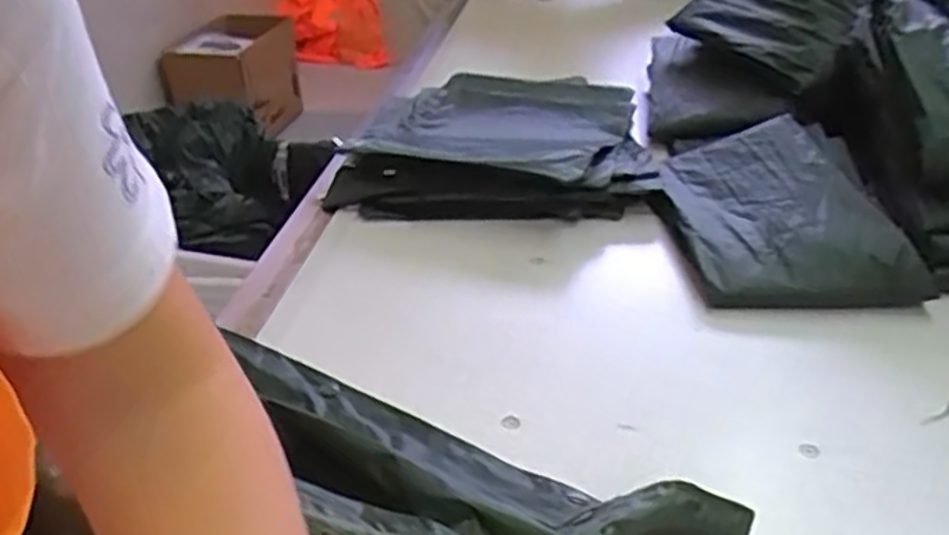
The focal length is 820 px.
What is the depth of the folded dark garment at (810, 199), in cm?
84.4
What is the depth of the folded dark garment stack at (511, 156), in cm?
104.0
